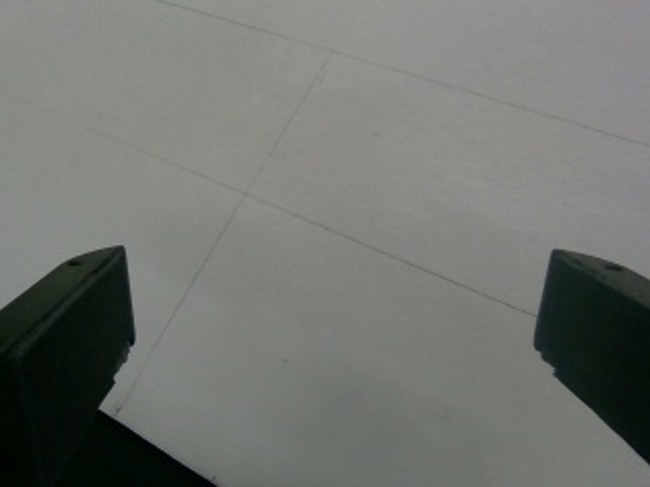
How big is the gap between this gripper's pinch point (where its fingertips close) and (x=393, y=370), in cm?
7.7

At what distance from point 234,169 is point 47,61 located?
140 mm

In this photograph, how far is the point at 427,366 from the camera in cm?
17.2

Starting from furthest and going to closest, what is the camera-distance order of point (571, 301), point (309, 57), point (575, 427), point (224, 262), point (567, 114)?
point (309, 57) > point (567, 114) > point (224, 262) > point (575, 427) > point (571, 301)

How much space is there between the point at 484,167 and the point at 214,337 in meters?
0.140

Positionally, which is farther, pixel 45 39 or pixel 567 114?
pixel 45 39

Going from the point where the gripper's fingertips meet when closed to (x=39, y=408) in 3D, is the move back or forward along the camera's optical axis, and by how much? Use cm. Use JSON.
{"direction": "back", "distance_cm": 5.5}

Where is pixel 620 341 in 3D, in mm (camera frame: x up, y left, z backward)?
(-17, -50, -79)

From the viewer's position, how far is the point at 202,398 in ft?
0.558

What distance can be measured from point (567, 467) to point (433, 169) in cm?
12.5

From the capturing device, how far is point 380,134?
212 millimetres

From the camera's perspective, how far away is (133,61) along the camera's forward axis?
238mm

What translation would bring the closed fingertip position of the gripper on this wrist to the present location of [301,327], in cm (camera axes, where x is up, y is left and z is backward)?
(-2.8, 1.0, -6.7)

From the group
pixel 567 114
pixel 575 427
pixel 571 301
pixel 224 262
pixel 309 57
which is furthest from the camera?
pixel 309 57

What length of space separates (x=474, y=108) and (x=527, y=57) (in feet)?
0.135

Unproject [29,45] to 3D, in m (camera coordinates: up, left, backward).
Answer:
(0.118, 0.175, -0.247)

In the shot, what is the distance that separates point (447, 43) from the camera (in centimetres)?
23.1

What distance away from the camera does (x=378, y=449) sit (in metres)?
0.162

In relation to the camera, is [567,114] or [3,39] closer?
[567,114]

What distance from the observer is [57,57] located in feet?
0.796

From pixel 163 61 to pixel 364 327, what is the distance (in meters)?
0.180

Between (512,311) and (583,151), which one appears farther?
(583,151)

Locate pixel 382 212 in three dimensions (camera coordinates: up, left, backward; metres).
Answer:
(0.014, -0.025, -0.197)

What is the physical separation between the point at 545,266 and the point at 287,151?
123 mm

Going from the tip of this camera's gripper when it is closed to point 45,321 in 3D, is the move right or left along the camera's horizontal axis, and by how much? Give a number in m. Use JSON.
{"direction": "left", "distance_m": 0.041}

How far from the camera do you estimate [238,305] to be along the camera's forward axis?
0.603 ft

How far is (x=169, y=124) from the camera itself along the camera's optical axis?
8.69 inches
